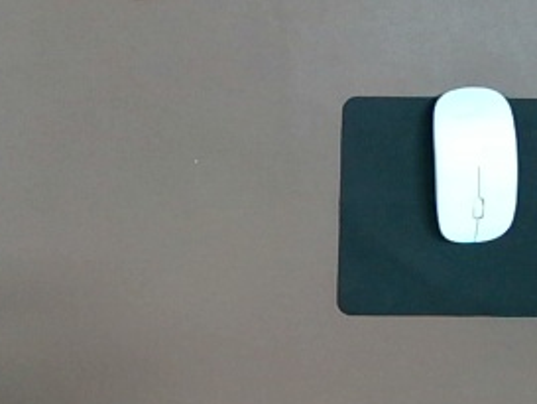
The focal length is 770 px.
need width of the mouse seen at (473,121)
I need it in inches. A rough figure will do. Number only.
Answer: 2
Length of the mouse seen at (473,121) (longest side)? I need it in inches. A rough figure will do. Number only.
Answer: 4
